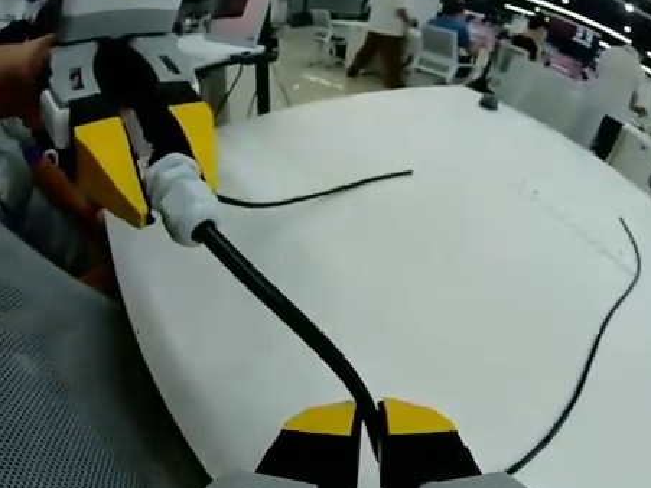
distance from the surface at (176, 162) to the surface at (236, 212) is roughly 0.276 m
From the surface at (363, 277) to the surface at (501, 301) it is 0.152 m.
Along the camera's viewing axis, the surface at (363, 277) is 0.302 m out.
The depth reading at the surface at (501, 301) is 0.282 m.
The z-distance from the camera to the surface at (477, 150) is 0.549 m.
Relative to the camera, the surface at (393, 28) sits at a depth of 2.614 m.
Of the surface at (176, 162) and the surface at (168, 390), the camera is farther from the surface at (168, 390).
